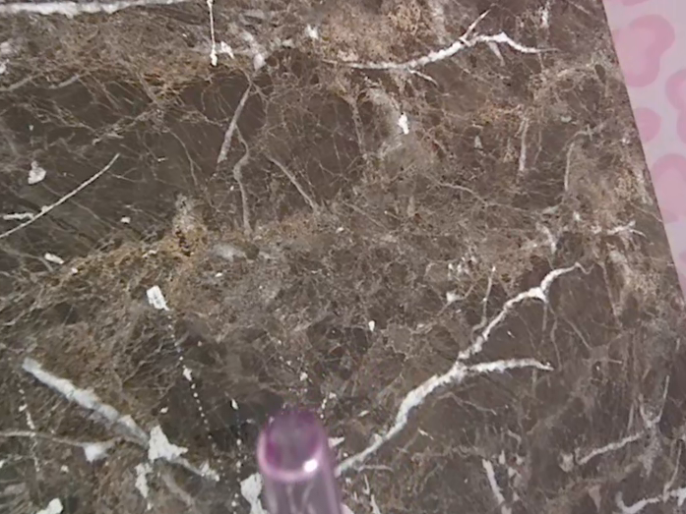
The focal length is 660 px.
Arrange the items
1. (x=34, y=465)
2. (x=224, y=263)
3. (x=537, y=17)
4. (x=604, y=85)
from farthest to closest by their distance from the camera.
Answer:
(x=604, y=85), (x=537, y=17), (x=224, y=263), (x=34, y=465)

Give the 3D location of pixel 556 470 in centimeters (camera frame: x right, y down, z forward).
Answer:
(13.4, 12.6, 43.5)

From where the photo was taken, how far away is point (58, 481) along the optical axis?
0.243 metres

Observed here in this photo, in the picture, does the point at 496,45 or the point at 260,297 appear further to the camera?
the point at 496,45

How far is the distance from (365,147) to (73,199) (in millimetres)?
169

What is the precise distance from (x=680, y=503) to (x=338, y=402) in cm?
33.7

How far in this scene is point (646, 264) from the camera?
21.87 inches

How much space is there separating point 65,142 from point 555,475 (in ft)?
1.135

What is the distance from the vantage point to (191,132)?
11.95 inches

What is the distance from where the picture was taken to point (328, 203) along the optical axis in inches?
13.77

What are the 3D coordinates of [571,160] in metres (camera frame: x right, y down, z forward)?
(0.171, -0.070, 0.510)

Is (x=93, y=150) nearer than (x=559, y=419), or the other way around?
(x=93, y=150)

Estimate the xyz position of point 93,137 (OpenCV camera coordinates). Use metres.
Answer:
(-0.107, -0.048, 0.273)

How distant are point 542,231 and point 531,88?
0.337ft

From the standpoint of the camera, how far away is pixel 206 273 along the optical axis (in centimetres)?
29.6

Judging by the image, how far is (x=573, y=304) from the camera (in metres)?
0.479

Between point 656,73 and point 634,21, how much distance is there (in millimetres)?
52

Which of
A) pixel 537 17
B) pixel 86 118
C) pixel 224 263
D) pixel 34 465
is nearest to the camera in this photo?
pixel 34 465

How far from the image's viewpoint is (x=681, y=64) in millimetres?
617

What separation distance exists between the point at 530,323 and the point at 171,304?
0.834ft

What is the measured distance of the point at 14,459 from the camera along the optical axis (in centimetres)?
23.5

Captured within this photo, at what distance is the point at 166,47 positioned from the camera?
30.3cm

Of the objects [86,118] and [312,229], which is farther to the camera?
[312,229]
